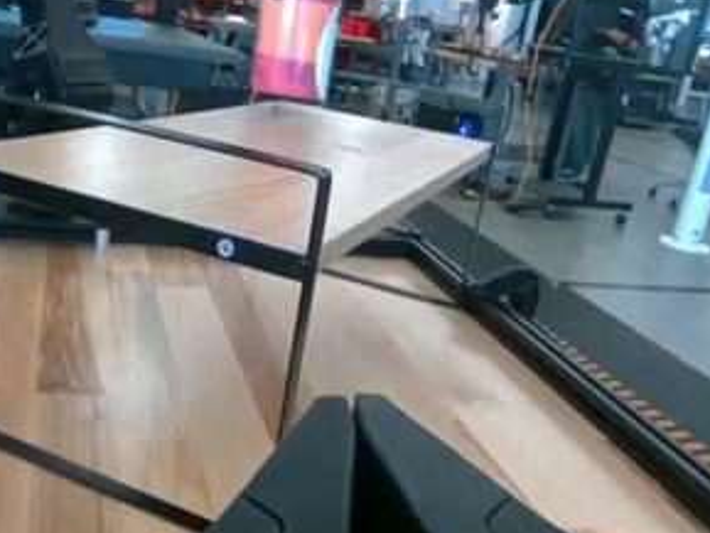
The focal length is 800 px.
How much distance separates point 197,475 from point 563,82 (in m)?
4.00

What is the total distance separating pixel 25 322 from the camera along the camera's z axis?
53.2 centimetres

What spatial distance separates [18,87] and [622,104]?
3.95 meters

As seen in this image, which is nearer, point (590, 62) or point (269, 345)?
point (269, 345)

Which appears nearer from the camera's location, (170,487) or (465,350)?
(170,487)

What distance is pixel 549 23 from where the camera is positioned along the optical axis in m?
3.95

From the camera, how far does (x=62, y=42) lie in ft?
2.17

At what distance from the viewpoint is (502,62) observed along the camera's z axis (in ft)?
13.25

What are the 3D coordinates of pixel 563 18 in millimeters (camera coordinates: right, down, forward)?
(994, -1197, 4037)

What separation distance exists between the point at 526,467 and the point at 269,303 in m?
0.26

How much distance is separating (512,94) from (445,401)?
145.48 inches

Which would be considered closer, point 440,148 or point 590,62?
point 440,148

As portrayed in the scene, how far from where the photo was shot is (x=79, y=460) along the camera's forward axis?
0.40 meters

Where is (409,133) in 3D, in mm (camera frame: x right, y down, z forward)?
(42, -107, 665)

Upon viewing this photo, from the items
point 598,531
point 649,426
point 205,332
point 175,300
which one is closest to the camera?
point 598,531

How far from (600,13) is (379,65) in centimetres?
111.5

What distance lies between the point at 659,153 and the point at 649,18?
0.85m

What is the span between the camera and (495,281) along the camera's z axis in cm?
71.1

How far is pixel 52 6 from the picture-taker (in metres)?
0.67

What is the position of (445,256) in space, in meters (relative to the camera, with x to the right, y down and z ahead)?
(0.085, -0.009, 0.785)

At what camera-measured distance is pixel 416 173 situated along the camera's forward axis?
50.1 cm

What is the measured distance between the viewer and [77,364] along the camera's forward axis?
49.3 centimetres

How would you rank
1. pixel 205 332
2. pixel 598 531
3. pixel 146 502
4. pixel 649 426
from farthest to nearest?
pixel 205 332
pixel 649 426
pixel 598 531
pixel 146 502
